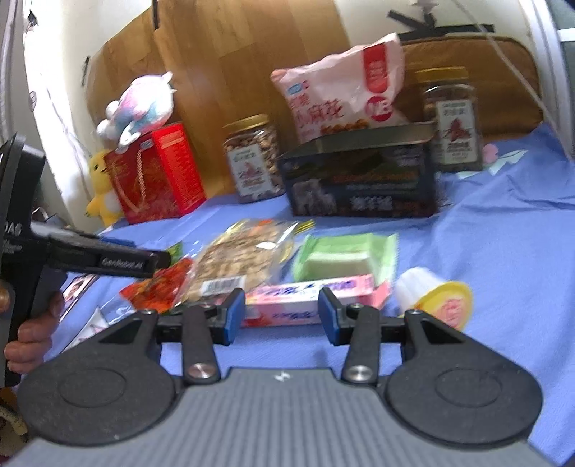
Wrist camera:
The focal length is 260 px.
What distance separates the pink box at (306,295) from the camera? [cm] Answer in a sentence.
The image puts the pink box at (306,295) at a depth of 18.0cm.
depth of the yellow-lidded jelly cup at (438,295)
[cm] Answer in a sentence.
The range from the camera to the yellow-lidded jelly cup at (438,295) is 12.2cm.
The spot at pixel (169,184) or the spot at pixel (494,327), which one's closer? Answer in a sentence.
Measured from the camera, the closer of the spot at pixel (494,327) and the spot at pixel (169,184) is the spot at pixel (494,327).
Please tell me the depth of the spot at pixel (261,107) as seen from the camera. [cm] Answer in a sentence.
The spot at pixel (261,107) is at a depth of 51.1cm.
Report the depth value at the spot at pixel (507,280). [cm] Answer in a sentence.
The image puts the spot at pixel (507,280) at a depth of 14.2cm.
